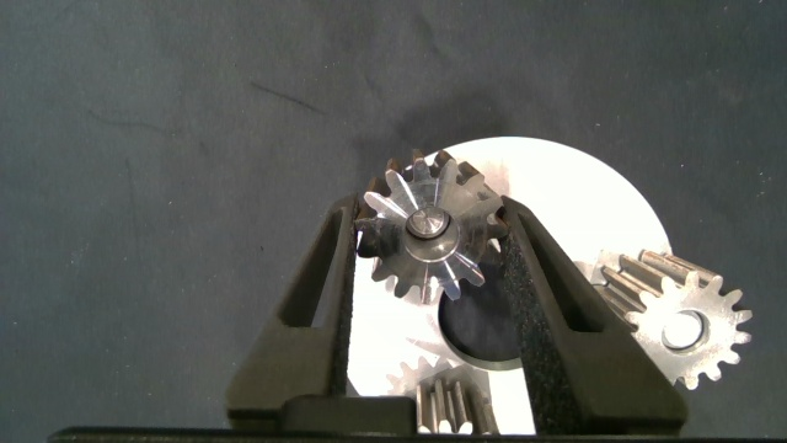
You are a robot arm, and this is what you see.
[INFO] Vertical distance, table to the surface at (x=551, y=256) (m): 0.067
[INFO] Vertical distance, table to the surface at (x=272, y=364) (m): 0.097
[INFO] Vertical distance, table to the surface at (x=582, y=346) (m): 0.091
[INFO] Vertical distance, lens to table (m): 0.161
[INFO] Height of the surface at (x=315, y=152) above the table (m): 0.000
